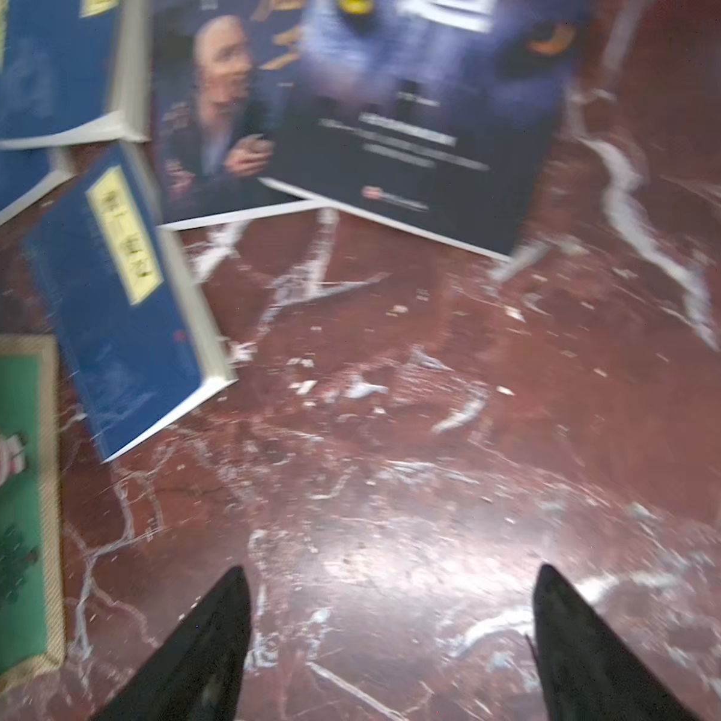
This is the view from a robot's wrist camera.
Was the camera aimed too far left to have the navy book near x=131, y=321 centred?
no
Printed on a clear overhead transparency and flipped over, which side of the navy book near x=131, y=321 would the dark portrait book near x=427, y=91 show up on, left or right?
left
